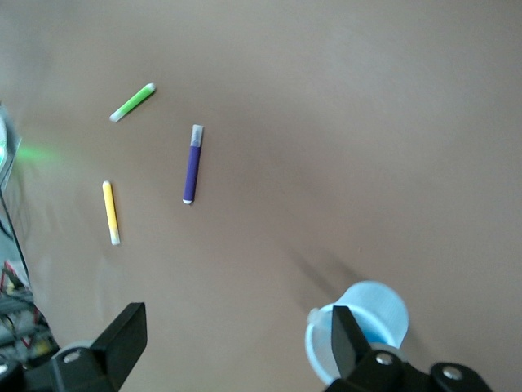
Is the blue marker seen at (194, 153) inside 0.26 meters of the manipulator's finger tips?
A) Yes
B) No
B
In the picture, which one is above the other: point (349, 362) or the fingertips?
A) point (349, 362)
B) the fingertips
B
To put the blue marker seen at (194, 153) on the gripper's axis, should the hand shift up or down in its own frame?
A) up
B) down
A
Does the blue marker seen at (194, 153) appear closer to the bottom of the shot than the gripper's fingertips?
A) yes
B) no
B
